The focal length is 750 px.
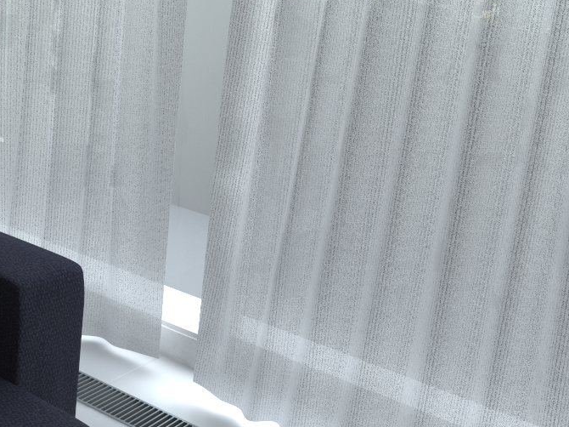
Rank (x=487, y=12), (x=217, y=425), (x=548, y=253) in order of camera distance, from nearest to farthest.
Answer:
(x=487, y=12)
(x=548, y=253)
(x=217, y=425)

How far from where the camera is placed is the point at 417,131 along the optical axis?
5.37 feet

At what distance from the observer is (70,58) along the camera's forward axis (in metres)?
2.23

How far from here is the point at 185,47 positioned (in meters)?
2.14

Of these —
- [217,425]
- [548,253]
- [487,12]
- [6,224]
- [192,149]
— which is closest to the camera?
[487,12]

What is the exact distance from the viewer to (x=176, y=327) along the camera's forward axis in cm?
231

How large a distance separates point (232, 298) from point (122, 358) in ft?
1.71

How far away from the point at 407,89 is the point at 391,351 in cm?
62

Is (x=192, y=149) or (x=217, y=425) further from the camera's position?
(x=192, y=149)

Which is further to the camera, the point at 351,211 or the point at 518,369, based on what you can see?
the point at 351,211

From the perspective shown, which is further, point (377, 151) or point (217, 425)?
point (217, 425)

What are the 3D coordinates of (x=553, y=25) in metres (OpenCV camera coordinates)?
(0.53, -0.37, 1.44)

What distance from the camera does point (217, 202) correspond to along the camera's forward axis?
198 centimetres

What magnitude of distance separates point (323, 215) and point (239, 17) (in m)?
0.53

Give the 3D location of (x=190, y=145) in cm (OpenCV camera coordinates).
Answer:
(-27, -20, 220)

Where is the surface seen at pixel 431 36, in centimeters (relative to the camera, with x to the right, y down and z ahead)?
(32, -38, 158)

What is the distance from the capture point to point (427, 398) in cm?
172

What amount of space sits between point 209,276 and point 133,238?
321 millimetres

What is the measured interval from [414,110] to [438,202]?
0.22 meters

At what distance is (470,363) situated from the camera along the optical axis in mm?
1708

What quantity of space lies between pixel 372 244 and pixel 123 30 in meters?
0.92

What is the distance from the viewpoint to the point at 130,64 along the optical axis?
2.10 meters

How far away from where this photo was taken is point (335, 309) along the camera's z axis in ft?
6.02
